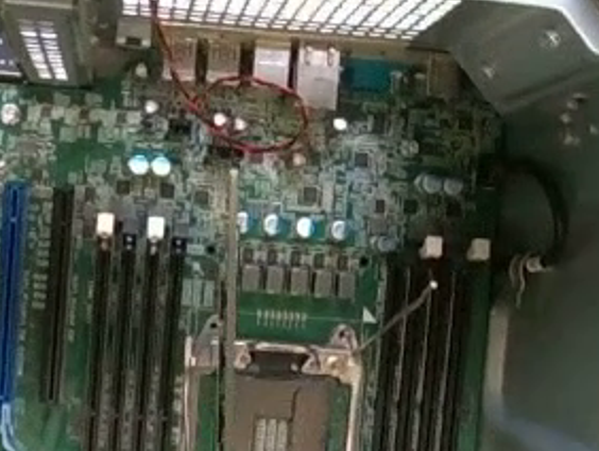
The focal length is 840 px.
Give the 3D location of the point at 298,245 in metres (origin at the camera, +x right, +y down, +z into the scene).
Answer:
(-0.001, 0.009, 0.366)

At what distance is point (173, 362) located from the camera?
35.0 cm

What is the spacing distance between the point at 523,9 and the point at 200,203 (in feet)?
0.507

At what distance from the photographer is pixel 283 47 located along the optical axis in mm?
338

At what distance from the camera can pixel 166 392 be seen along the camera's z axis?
1.143ft

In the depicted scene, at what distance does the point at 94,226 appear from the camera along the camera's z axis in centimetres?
34.7

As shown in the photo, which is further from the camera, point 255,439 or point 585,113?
point 255,439

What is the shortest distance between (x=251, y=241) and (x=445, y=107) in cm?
10.2

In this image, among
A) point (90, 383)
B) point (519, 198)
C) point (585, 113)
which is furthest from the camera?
point (519, 198)

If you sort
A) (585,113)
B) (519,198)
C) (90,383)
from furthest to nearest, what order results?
(519,198) → (90,383) → (585,113)

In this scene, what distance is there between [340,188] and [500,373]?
0.106 metres

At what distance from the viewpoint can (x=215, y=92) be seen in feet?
1.171

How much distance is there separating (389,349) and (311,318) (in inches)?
1.49

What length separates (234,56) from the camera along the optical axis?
0.347 meters

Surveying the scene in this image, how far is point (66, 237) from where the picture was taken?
33.9 cm

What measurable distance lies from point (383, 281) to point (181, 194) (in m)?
0.095

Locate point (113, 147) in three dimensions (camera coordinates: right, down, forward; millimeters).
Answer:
(-79, -33, 352)

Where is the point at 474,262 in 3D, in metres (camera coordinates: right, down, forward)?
(0.074, 0.017, 0.378)

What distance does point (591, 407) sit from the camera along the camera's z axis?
0.304m

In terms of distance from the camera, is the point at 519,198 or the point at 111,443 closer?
the point at 111,443

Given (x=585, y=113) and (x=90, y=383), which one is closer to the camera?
(x=585, y=113)

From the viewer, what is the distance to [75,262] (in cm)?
34.5

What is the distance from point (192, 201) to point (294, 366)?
0.084 meters
